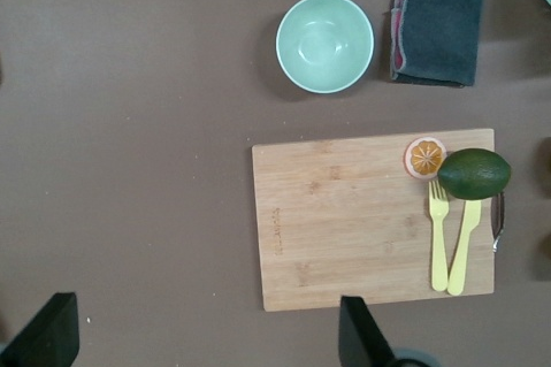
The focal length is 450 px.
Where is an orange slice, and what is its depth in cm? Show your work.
Pixel: (425, 153)
Edge pixels: (413, 176), (434, 138)
Span in the image = √((434 − 413)² + (176 − 138)²) = 43 px
Actual span ≈ 5.8 cm
Depth = focal length × actual span ÷ span in the image = 450 × 5.8 ÷ 43 = 60.7 cm
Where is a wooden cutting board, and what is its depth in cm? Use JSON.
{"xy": [343, 212], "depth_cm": 61.2}
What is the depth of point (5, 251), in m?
0.64
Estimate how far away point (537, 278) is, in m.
0.63
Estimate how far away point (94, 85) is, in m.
0.61
